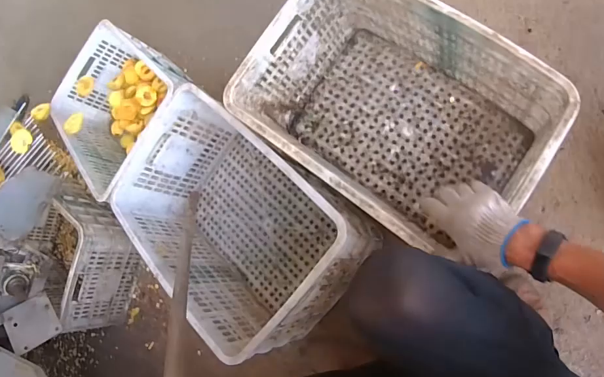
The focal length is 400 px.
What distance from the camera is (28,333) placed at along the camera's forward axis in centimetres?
77.3

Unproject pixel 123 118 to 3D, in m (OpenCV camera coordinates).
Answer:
(-0.571, -0.229, 1.191)

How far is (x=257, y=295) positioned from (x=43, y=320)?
559 mm

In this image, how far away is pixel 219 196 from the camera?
106.0cm

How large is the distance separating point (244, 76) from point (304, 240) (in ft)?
1.356

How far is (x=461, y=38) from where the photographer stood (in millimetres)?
636

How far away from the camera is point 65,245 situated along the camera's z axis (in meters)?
1.333

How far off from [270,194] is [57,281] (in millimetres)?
862

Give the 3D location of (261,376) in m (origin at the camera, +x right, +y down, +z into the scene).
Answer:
(-0.102, 0.469, 0.929)

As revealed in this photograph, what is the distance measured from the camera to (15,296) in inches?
31.44

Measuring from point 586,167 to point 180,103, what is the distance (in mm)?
903

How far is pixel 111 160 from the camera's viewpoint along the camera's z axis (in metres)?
1.113

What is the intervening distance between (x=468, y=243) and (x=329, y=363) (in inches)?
19.93

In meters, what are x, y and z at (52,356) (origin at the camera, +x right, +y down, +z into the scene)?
(-1.004, 0.657, 1.280)

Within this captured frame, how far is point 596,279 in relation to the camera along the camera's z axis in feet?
1.088

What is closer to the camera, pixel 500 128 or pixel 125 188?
pixel 500 128

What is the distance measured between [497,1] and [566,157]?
0.427 metres

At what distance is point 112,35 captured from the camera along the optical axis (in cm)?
114.0

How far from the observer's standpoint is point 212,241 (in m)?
1.055
